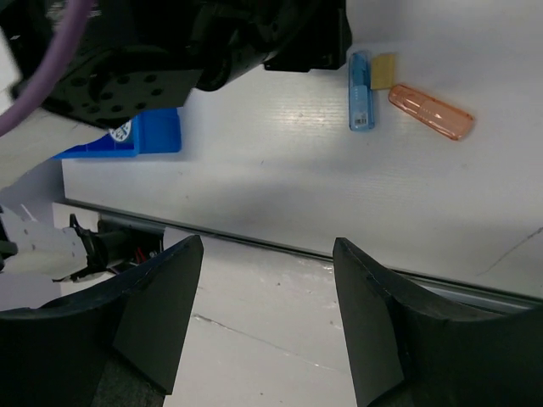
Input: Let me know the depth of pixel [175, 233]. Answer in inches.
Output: It's about 22.2 inches away.
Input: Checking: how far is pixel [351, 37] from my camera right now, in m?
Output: It's about 0.349 metres away.
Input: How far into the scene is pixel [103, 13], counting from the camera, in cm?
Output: It's roughly 14.8 centimetres from the lens.
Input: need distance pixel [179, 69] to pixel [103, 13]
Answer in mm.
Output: Best guess: 40 millimetres.
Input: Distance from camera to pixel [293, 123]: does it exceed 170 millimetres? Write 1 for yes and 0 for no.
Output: 1
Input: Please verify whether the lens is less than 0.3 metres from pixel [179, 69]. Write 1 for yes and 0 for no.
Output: 1
